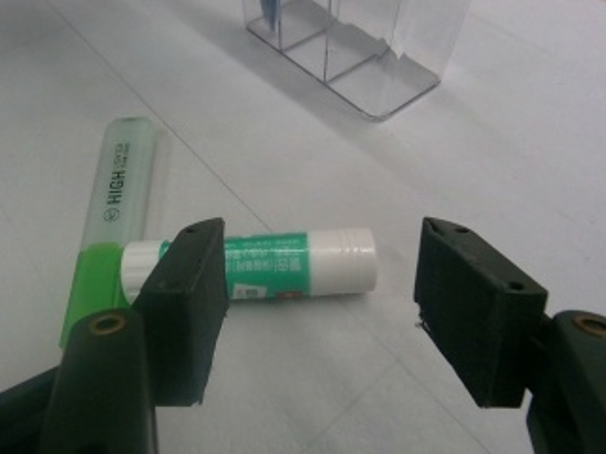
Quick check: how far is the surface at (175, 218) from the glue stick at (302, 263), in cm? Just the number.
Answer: 7.4
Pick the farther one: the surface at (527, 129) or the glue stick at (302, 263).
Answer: surface at (527, 129)
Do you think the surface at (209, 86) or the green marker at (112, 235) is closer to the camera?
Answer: green marker at (112, 235)
